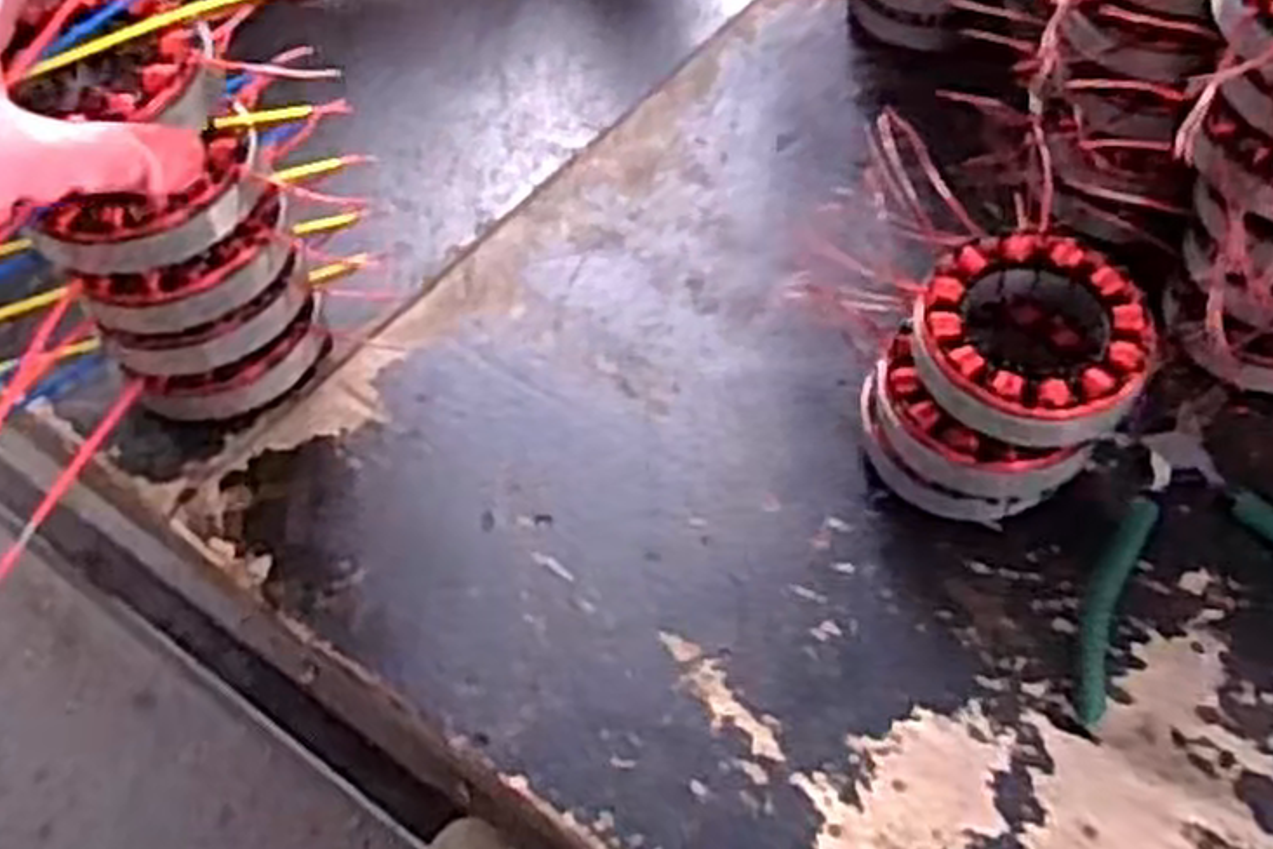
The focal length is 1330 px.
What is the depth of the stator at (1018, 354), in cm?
50.9
